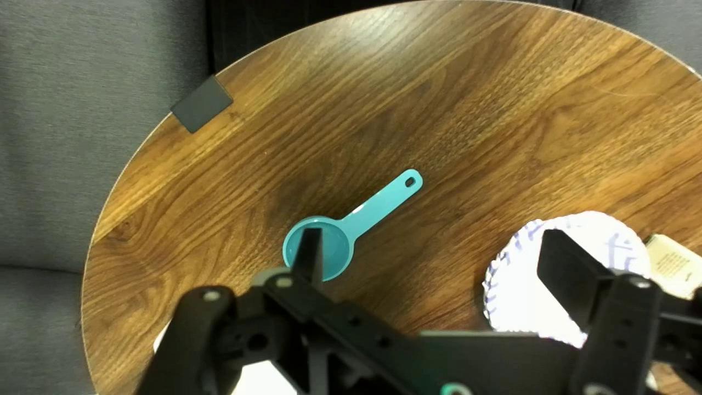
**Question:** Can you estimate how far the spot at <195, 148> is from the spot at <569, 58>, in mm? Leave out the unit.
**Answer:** 331

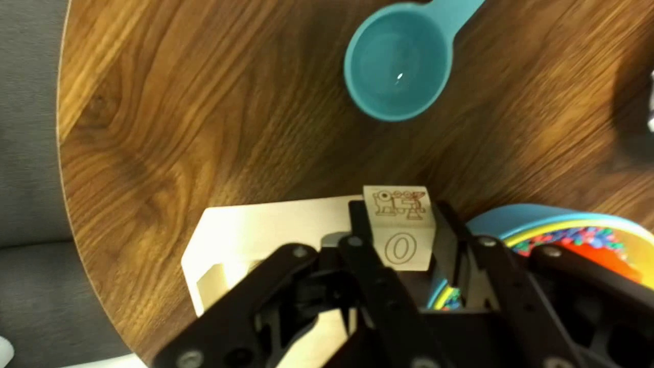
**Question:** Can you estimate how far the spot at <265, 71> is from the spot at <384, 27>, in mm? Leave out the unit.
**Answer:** 79

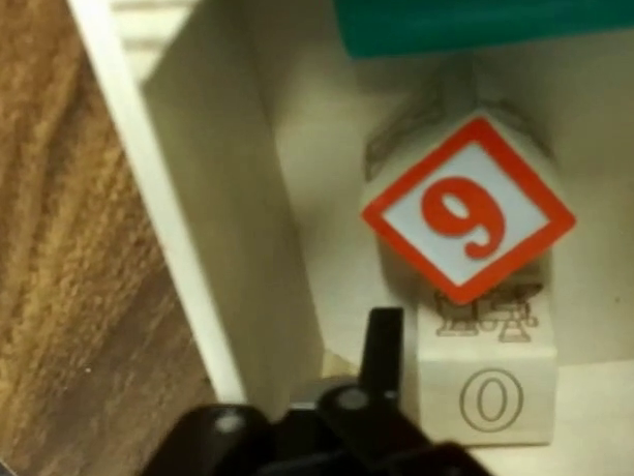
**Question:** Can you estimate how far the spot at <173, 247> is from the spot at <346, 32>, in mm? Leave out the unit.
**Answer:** 48

